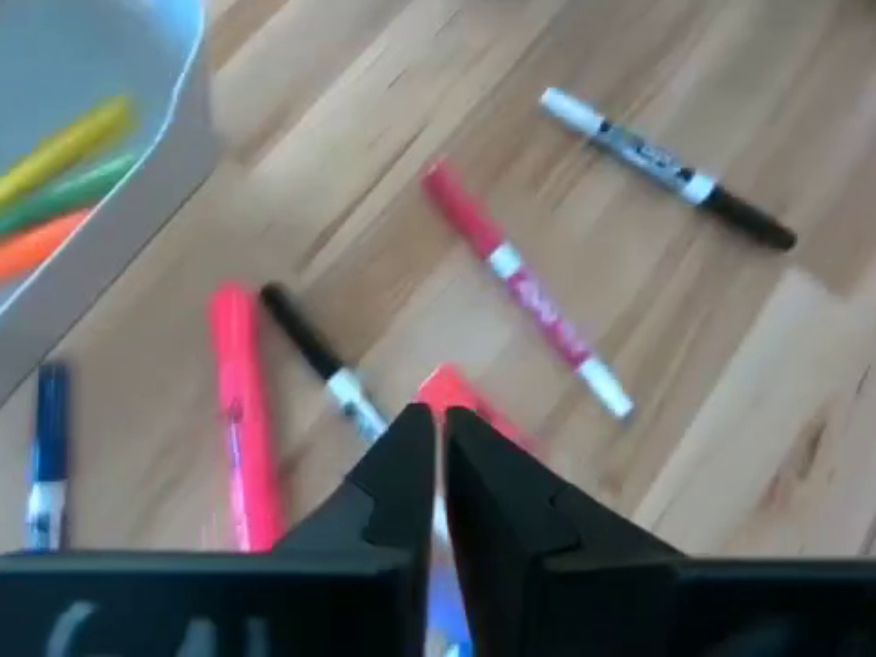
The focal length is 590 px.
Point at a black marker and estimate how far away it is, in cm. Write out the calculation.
Pixel: (694, 185)
Edges: (543, 98), (794, 244)
Size in the image = sqrt((794 - 543)**2 + (244 - 98)**2) = 290 px
Physical size ~ 13.8 cm
Distance from the camera = focal length * physical size / size in the image = 590 * 13.8 / 290 = 28.1 cm
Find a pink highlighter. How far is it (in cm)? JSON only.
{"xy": [256, 510], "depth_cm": 22.7}
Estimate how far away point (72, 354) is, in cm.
23.5
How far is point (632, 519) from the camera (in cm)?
24.9
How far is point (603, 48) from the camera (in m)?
0.289
